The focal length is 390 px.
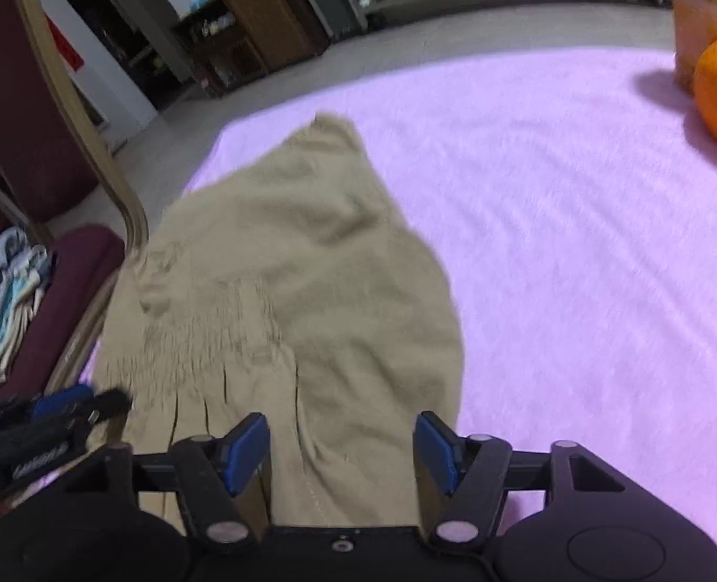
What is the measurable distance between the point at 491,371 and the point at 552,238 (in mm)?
102

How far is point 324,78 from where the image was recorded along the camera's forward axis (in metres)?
1.907

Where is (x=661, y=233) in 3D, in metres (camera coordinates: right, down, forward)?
(0.195, -0.042, 0.194)

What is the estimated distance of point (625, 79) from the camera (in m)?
0.308

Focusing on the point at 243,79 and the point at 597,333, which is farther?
the point at 243,79

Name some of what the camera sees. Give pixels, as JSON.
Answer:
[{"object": "orange container", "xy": [705, 22]}]

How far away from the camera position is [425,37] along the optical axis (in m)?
1.819

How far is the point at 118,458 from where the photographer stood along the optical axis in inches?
2.64

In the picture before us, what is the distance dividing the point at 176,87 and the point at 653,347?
263.0 centimetres

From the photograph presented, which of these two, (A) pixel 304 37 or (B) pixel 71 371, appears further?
(A) pixel 304 37

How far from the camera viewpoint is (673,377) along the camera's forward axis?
0.478 feet

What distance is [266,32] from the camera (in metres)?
1.752

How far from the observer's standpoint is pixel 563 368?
17.9 centimetres

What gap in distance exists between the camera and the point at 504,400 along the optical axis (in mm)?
184

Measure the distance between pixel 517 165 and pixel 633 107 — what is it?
15.7 centimetres

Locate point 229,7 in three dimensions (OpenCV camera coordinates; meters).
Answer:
(-0.668, -1.550, 1.613)

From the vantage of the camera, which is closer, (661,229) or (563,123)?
(661,229)

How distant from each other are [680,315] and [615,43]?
1.677 m
